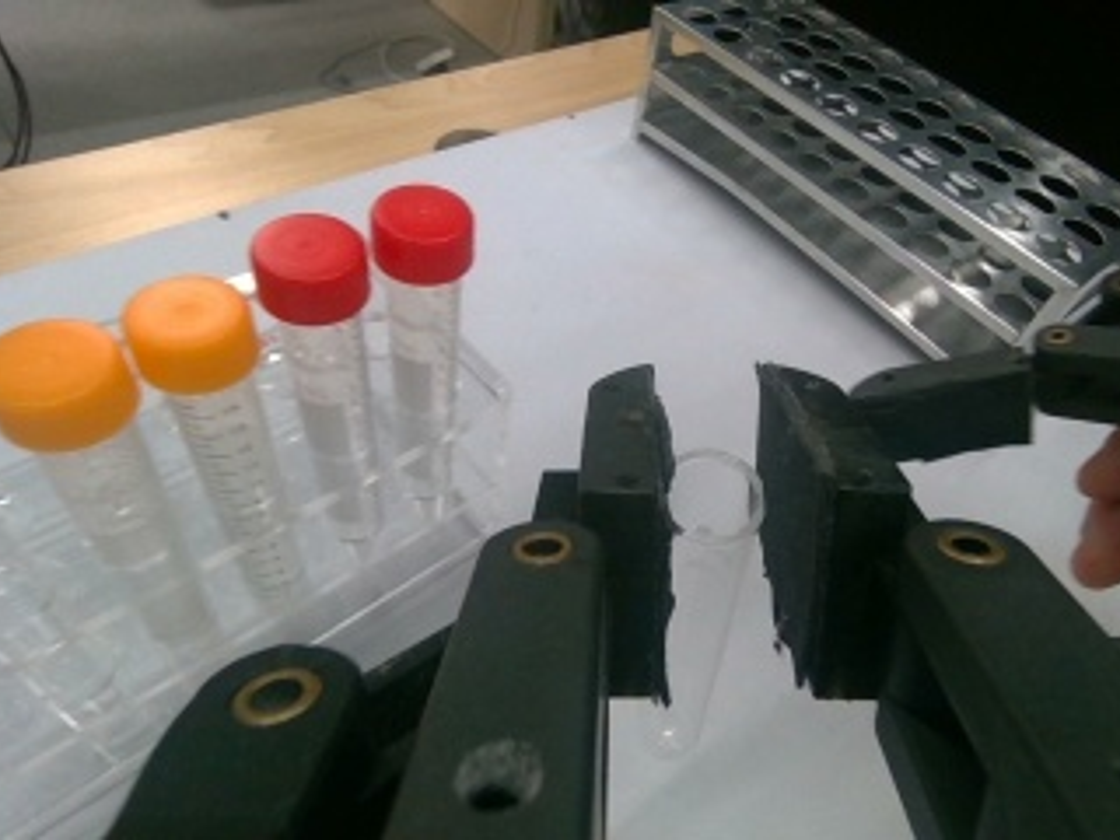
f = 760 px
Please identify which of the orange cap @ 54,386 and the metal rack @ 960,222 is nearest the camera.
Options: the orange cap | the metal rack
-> the orange cap
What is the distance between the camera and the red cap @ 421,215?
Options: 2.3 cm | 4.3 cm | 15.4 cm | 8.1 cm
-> 15.4 cm
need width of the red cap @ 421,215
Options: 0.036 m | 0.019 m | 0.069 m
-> 0.019 m
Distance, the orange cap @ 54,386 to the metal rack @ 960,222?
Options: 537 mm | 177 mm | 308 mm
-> 308 mm
